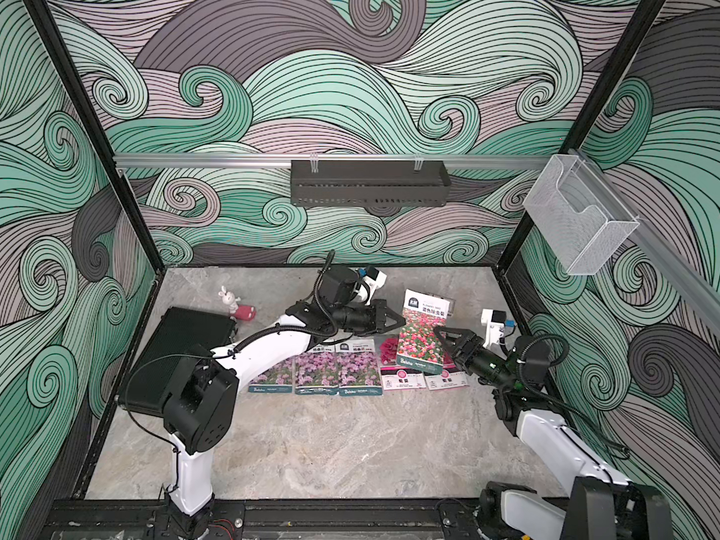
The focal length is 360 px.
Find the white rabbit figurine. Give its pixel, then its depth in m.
(229, 297), 1.047 m
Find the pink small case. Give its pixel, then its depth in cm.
(243, 312), 110.2 cm
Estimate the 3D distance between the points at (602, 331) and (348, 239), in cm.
72.2
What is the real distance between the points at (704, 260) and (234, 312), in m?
1.040
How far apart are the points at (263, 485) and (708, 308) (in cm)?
88.5
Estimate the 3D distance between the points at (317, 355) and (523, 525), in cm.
57.3
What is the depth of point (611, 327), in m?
0.832
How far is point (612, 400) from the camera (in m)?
0.829
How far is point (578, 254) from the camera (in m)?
0.785
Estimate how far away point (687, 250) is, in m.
0.661
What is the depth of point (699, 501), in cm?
64.2
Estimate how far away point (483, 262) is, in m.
1.274
